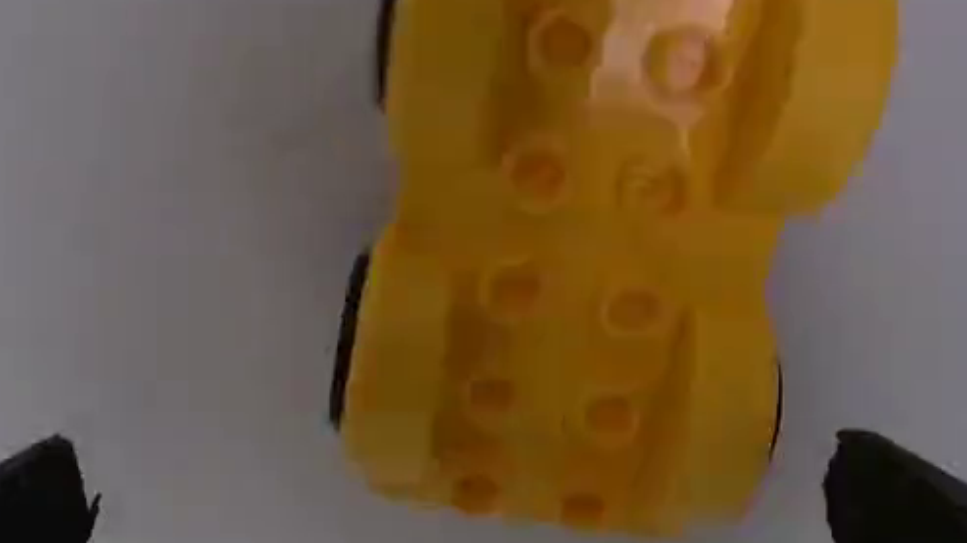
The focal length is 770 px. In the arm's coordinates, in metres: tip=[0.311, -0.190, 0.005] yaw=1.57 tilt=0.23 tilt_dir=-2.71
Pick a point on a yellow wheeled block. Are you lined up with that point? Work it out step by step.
Yellow wheeled block: pixel (638, 46)
Going straight down, the gripper lands at: (465, 441)
Offset right in the image ≈ 0.020 m
Offset up in the image ≈ 0.052 m
Image right, in the arm's axes = (cos(yaw), sin(yaw)) = (cos(1.57), sin(1.57)) = (0.001, 1.000)
Image up, in the arm's axes = (-sin(yaw), cos(yaw)) = (-1.000, 0.001)
Move = offset right * image right + offset up * image up = 0.020 * (0.001, 1.000) + 0.052 * (-1.000, 0.001) = (-0.052, 0.020) m
New position = tip + move = (0.311, -0.190) + (-0.052, 0.020) = (0.259, -0.170) m
Length of the move = sqrt((-0.052)^2 + 0.020^2) = 0.056 m
Lined up (within 0.02 m)? 0.056 >= 0.02, so no
